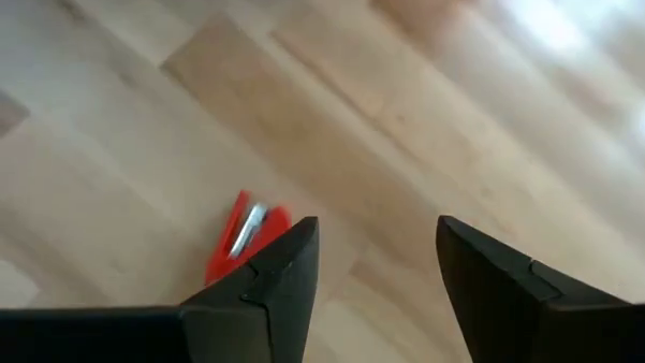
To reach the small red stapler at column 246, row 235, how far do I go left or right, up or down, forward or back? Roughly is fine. left 5 cm / down 2 cm / forward 2 cm
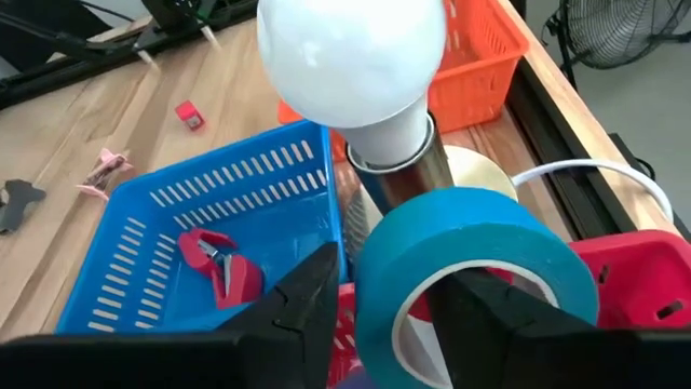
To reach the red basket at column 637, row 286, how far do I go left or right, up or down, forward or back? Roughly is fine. right 9 cm / down 2 cm / forward 1 cm
